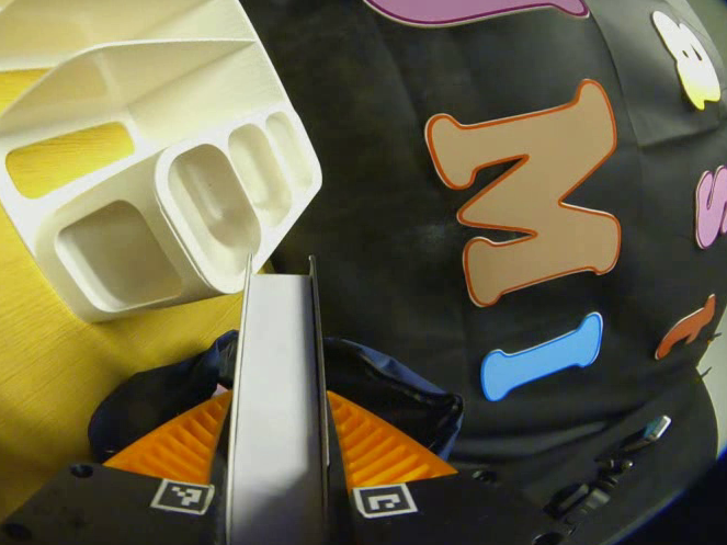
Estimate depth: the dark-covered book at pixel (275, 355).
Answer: 4.9 inches
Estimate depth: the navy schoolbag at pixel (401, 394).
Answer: 9.1 inches
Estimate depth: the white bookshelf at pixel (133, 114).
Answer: 10.9 inches
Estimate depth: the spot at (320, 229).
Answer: 20.6 inches
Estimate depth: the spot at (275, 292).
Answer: 5.9 inches
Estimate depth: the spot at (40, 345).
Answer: 6.0 inches
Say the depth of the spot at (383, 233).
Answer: 20.0 inches
